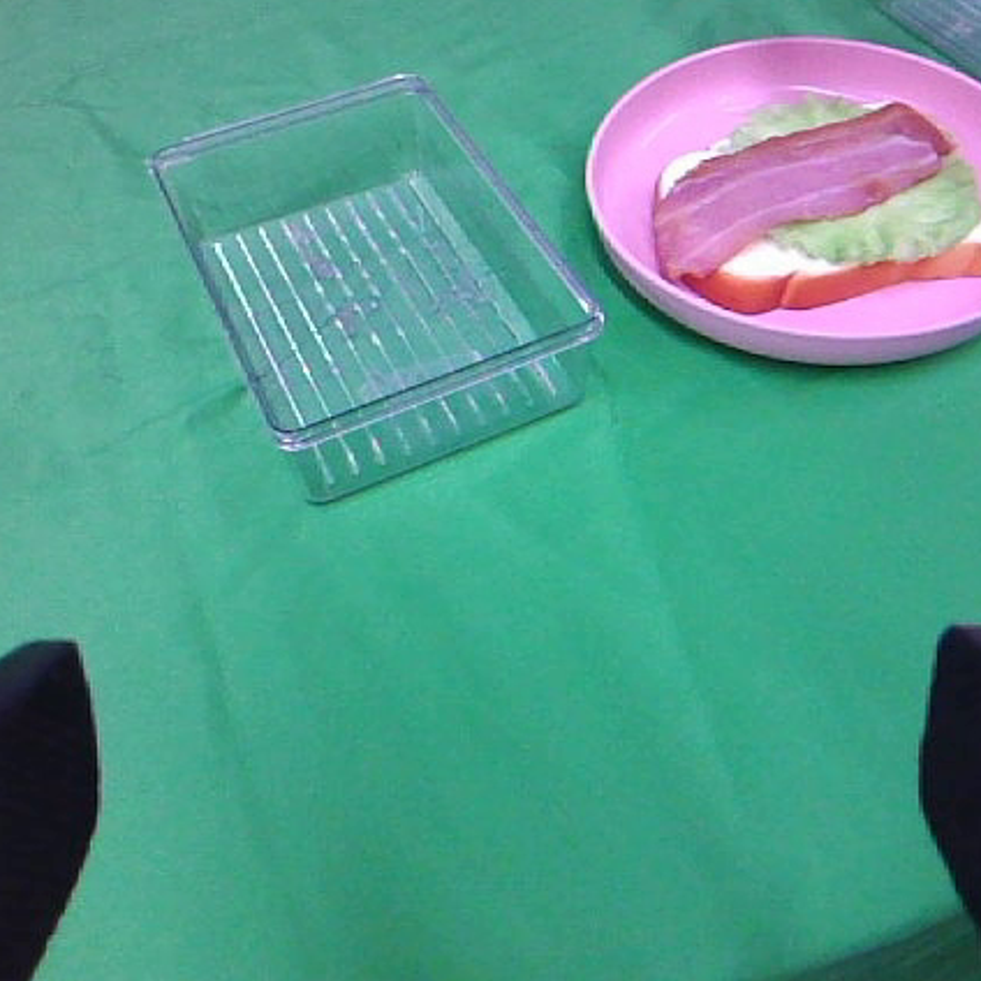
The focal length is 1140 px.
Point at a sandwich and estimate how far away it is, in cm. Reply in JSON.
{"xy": [831, 200], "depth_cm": 49.9}
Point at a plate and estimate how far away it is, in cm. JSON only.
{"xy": [699, 96], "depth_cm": 57.5}
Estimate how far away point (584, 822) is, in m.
0.358
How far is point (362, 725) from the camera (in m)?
0.381
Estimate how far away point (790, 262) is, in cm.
48.2
